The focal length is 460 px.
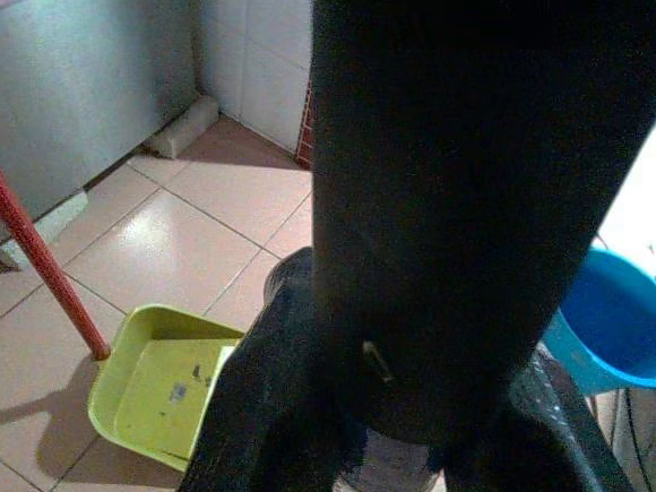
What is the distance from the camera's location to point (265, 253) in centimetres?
103.6

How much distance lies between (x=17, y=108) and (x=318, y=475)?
34.30 inches

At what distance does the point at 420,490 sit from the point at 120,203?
1.081 meters

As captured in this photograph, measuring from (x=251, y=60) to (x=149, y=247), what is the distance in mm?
493

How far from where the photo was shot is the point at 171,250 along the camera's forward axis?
99.7cm

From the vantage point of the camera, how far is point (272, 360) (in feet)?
0.204

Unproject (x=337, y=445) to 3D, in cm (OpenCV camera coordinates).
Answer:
(0.1, 3.0, 6.9)

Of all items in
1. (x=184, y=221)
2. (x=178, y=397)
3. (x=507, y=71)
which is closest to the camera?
(x=507, y=71)

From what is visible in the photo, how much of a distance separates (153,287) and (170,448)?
1.036 ft

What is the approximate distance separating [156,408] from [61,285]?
334 mm

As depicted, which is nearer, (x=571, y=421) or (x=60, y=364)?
(x=571, y=421)

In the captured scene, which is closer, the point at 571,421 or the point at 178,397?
the point at 571,421

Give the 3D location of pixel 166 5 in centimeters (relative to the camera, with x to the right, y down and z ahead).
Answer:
(-31.5, -47.2, 90.1)

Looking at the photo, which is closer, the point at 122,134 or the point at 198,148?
the point at 122,134

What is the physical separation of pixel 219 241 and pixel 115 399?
38.5 cm

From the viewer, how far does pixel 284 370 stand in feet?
0.202

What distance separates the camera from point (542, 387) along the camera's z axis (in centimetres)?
6.4

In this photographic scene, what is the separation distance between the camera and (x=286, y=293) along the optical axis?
72 mm

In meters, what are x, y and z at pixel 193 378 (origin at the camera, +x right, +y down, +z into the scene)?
(-0.246, 0.242, 0.849)

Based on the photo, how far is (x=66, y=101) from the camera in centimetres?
81.0

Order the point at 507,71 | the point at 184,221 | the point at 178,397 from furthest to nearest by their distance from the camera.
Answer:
the point at 184,221
the point at 178,397
the point at 507,71

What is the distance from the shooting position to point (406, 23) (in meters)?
0.048

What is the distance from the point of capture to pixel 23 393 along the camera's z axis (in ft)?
2.635
